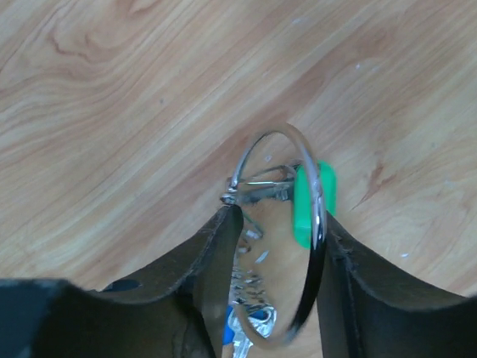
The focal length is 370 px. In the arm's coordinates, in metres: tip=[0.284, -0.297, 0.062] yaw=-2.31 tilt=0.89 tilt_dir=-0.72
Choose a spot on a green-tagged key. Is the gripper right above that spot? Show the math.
Green-tagged key: pixel (300, 200)
Spot straight below the gripper: (274, 203)
Error right in the picture ≈ 0.014 m
Error up in the picture ≈ 0.003 m
Picture right, in the arm's axes = (cos(yaw), sin(yaw)) = (cos(-2.31), sin(-2.31)) = (-0.674, -0.739)
Picture up, in the arm's axes = (-sin(yaw), cos(yaw)) = (0.739, -0.674)
Move = error right × picture right + error up × picture up = 0.014 × (-0.674, -0.739) + 0.003 × (0.739, -0.674) = (-0.007, -0.012) m
New position = tip + move = (0.284, -0.297) + (-0.007, -0.012) = (0.277, -0.309) m
Distance to move = √((-0.007)² + (-0.012)²) = 0.014 m
Lined up (within 0.02 m)? 0.014 < 0.02, so yes
